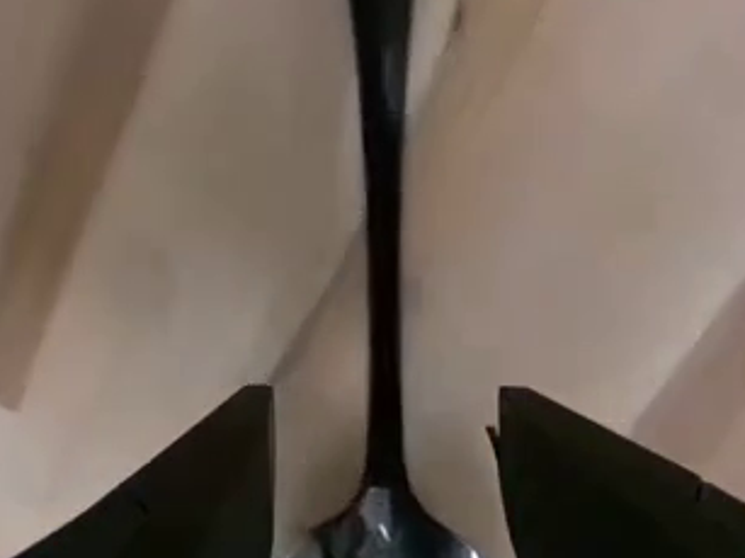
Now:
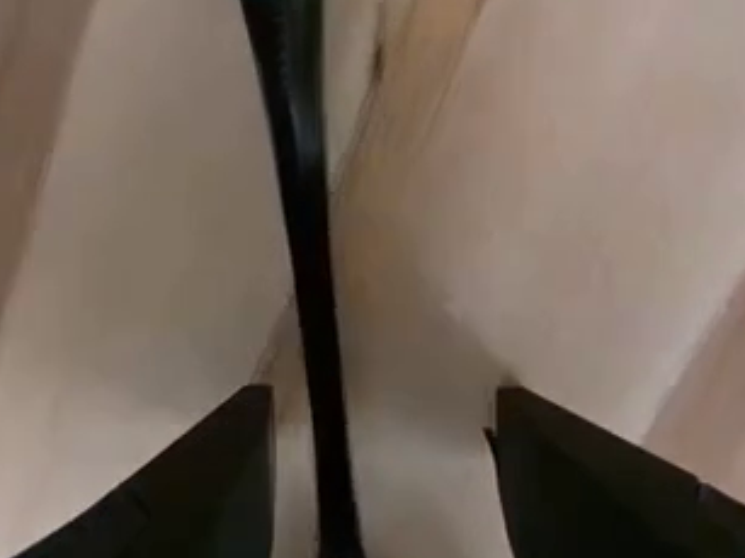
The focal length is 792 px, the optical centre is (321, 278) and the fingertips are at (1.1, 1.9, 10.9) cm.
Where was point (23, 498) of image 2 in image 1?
[84, 408]
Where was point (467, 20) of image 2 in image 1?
out of view
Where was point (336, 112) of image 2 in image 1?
[418, 66]
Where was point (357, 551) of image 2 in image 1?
[397, 466]
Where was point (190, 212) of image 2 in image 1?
[270, 151]
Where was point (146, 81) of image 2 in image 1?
[240, 26]
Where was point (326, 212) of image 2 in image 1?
[400, 156]
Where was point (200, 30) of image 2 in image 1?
out of view
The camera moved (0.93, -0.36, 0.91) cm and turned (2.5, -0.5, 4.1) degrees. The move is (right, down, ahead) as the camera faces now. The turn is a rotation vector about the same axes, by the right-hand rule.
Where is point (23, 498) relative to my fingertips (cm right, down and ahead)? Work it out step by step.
Same point in image 1: (84, 408)
Lens distortion: small
Corrected for the turn = (84, 408) rotated by (-2.5, 0.5, -4.1) degrees = (101, 460)
Shift in x = 101 - 23 = 78 px
Pixels from centre = 101 - 321 = -220 px
Depth = (focal length * move right - pixels from centre * move ahead) / shift = (792 * 0.93 - (-220) * 0.91) / 78 = (736.56 - (-200.2)) / 78 = 936.76 / 78 = 12.0 cm
Right of the camera = (x - centre x) * depth / focal length = (23 - 321) * 12.0 / 792 = -4.5 cm
Down from the camera = (y - centre y) * depth / focal length = (498 - 278) * 12.0 / 792 = 3.3 cm
From the fingertips = (right, down, depth) - fingertips = (-4.5, 3.3, 12.0) - (1.1, 1.9, 10.9) = (-5.6, 1.4, 1.1) cm
Is that point where the fingertips would close? no
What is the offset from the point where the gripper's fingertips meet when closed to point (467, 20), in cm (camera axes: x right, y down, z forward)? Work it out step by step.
Same point in image 1: out of view, so can't triangulate
Depth ~ 9.1 cm
Right of the camera = (x - centre x) * depth / focal length = (467 - 321) * 9.1 / 792 = 1.7 cm
Down from the camera = (y - centre y) * depth / focal length = (20 - 278) * 9.1 / 792 = -3.0 cm
From the fingertips = (right, down, depth) - fingertips = (1.7, -3.0, 9.1) - (1.1, 1.9, 10.9) = (0.6, -4.9, -1.8) cm
Is that point where the fingertips would close? no
